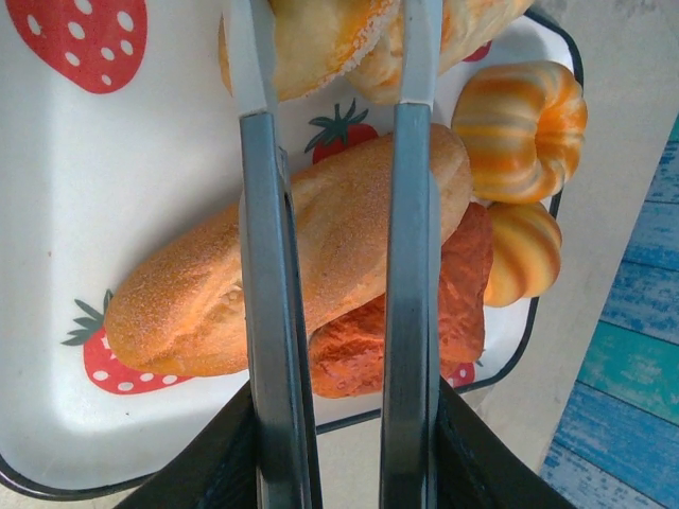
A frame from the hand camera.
Is the strawberry tray at pixel <64, 212> most distant from the left or right edge of the photo? right
Is the strawberry tray at pixel <64, 212> neither right of the centre nor in the exact middle of the photo? yes
